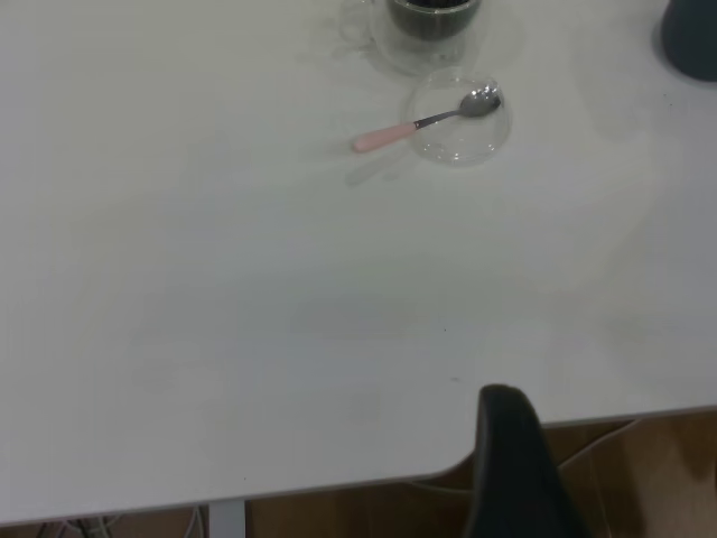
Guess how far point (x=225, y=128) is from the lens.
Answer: The camera's distance to point (x=225, y=128) comes out to 22.0 inches.
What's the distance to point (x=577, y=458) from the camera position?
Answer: The camera is separated from point (x=577, y=458) by 49.7 inches.
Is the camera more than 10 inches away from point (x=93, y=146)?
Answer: Yep.
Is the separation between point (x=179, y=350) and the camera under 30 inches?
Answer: Yep.
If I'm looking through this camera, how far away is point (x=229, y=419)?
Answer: Point (x=229, y=419) appears at a camera distance of 18.2 inches.
